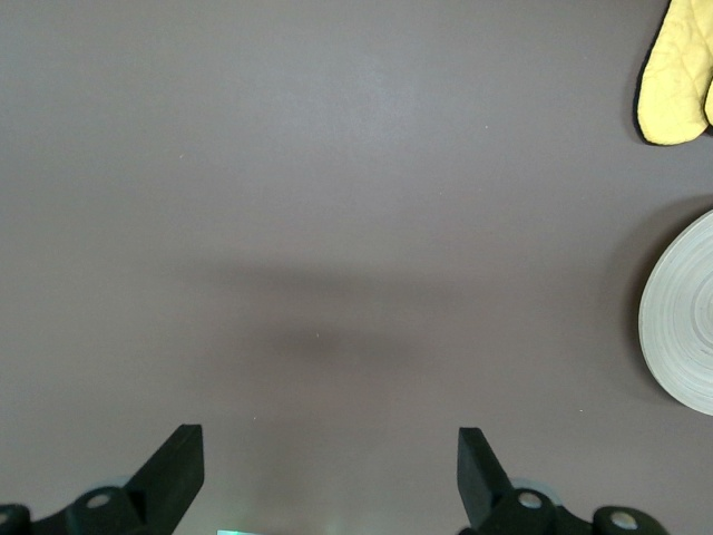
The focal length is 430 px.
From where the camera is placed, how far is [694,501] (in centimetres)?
64.0

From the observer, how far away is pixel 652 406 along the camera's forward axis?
1.989 ft

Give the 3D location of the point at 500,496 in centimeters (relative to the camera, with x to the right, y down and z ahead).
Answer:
(3.7, 5.9, 11.2)

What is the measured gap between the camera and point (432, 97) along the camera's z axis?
0.511 m

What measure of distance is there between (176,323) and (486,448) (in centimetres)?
51.7

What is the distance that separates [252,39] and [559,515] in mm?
539

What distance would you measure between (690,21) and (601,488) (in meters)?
0.622

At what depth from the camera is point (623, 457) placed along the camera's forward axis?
62.3 cm

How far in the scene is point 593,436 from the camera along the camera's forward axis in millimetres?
614

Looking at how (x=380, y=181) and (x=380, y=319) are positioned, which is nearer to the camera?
(x=380, y=181)

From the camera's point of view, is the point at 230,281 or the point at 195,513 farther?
the point at 195,513

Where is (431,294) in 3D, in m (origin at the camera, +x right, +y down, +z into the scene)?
(0.093, 0.029, 0.563)

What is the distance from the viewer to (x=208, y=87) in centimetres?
50.4

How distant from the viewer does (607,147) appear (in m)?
0.528

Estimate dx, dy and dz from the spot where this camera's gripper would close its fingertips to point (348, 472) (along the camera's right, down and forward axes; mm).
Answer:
(-7, 225, 455)

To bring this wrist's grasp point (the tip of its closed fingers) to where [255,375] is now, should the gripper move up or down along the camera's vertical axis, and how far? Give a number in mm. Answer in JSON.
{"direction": "down", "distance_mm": 76}

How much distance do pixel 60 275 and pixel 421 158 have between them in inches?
18.99

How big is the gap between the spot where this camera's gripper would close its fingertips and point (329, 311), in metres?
0.401

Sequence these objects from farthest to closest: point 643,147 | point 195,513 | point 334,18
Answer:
point 195,513 → point 643,147 → point 334,18

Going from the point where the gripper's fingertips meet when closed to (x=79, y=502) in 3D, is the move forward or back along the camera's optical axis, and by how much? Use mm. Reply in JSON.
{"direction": "back", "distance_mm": 60}

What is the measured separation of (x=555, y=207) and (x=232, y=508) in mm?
616

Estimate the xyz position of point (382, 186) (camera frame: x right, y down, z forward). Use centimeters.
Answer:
(2.8, -10.5, 53.1)

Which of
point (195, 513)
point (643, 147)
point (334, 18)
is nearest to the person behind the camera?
point (334, 18)

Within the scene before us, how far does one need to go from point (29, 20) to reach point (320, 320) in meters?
0.480

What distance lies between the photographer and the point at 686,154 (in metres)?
0.531

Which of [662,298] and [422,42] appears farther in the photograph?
[662,298]

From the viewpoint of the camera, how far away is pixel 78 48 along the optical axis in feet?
1.619
